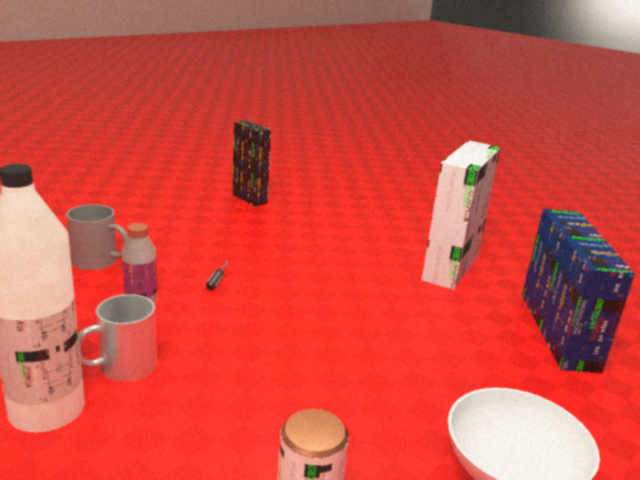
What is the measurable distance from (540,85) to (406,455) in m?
2.758

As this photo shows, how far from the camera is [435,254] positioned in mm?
1133

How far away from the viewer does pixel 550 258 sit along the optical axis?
1.017m

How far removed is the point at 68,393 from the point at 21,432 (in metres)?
0.069

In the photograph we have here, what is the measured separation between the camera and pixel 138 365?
2.742ft

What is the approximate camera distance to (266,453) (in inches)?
29.20

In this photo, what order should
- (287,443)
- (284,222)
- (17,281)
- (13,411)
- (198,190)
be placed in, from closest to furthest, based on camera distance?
(287,443)
(17,281)
(13,411)
(284,222)
(198,190)

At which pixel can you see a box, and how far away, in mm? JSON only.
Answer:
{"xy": [575, 290], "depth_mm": 911}

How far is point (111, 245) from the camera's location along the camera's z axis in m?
1.108

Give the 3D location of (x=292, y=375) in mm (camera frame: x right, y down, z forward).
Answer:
(-38, 188, 879)

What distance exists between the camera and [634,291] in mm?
1193

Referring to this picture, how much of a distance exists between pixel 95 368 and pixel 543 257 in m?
0.717

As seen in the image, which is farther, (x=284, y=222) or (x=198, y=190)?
(x=198, y=190)

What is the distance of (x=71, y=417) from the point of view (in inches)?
30.00

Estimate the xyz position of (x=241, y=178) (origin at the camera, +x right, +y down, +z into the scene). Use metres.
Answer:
(-0.178, -0.139, 1.430)

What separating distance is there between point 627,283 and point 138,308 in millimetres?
678

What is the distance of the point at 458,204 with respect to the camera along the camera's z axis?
3.542 ft

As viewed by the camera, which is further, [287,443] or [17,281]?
[17,281]
